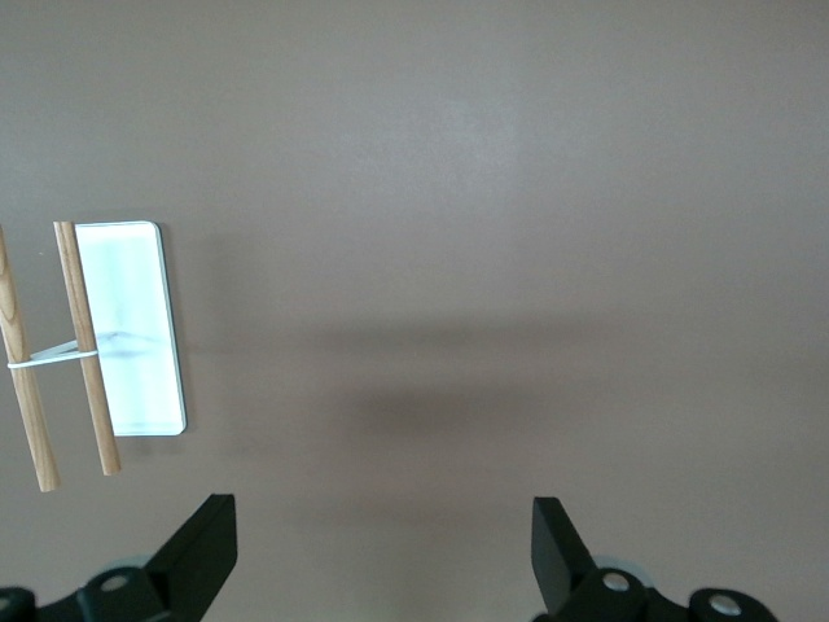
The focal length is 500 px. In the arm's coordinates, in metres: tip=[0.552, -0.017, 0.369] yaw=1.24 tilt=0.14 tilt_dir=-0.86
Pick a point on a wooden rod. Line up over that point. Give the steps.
Wooden rod: pixel (65, 230)
Where the gripper would land: (434, 301)
Error right in the image ≈ -0.310 m
Error up in the image ≈ 0.084 m
Image right, in the arm's axes = (cos(yaw), sin(yaw)) = (cos(1.24), sin(1.24)) = (0.325, 0.946)
Image up, in the arm's axes = (-sin(yaw), cos(yaw)) = (-0.946, 0.325)
Move = error right × image right + error up × image up = -0.310 × (0.325, 0.946) + 0.084 × (-0.946, 0.325) = (-0.180, -0.266) m
Target = tip + move = (0.552, -0.017) + (-0.180, -0.266) = (0.372, -0.283) m
Distance to move = √((-0.180)² + (-0.266)²) = 0.321 m
Lined up before moving (within 0.02 m)? 0.321 ≥ 0.02, so no
